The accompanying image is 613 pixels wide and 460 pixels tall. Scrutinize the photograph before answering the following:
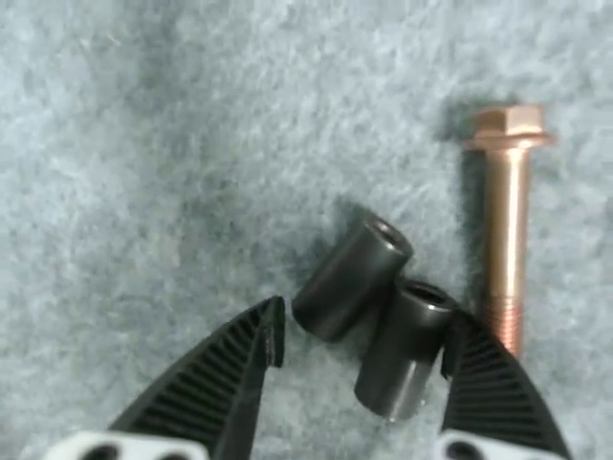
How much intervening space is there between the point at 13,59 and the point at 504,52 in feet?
0.512

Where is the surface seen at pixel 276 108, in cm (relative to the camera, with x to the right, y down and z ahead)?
(-1.2, -3.4, 12.0)

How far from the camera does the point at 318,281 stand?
11.6cm

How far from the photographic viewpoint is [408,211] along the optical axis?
11.2 centimetres

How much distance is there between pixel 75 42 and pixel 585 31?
0.474ft

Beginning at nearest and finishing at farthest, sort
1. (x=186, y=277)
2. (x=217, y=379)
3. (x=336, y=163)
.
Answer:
1. (x=217, y=379)
2. (x=336, y=163)
3. (x=186, y=277)

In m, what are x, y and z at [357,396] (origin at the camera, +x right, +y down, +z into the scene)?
(0.011, 0.044, 0.115)

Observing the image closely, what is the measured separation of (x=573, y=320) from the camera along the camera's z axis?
0.103m

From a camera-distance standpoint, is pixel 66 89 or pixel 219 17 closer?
pixel 219 17

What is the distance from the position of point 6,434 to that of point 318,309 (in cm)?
15.5

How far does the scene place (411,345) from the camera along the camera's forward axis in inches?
4.24

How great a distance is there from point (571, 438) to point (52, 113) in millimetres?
181

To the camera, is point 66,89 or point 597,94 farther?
point 66,89

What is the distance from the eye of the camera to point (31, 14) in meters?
0.143

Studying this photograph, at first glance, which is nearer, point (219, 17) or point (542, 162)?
point (542, 162)

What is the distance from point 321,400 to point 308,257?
0.043 m

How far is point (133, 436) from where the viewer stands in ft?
0.237

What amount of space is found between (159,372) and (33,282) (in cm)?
6.0

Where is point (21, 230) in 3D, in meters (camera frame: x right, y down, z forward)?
(-0.107, 0.000, 0.157)

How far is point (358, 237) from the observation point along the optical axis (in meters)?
0.111

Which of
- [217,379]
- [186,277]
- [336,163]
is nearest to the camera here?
[217,379]

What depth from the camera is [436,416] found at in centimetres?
11.9

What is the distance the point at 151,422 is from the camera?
0.078 m
